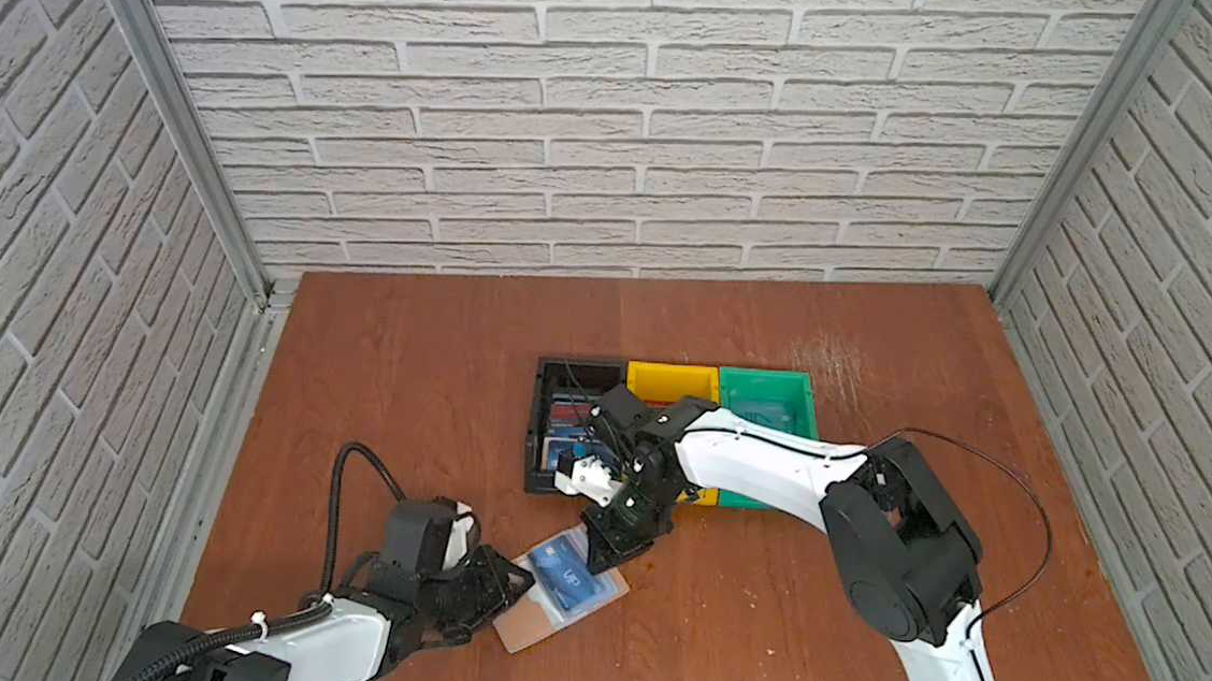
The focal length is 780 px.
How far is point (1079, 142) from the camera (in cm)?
105.9
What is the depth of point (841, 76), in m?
1.018
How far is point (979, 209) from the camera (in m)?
1.181
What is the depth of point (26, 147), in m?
0.753
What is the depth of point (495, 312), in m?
1.223
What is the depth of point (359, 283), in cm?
125.3
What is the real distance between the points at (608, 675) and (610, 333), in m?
0.516
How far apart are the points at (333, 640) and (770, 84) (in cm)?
84.3
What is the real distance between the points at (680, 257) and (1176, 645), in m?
0.812
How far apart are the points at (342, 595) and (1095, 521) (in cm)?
97.4
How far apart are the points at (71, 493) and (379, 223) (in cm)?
55.6
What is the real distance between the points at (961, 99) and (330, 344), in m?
0.955
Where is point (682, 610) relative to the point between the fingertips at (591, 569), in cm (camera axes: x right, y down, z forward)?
10.7, 4.3, -1.7
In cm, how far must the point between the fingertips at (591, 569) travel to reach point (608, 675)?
12.0
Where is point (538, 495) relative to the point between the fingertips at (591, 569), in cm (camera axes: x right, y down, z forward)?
-6.8, -7.8, 6.5
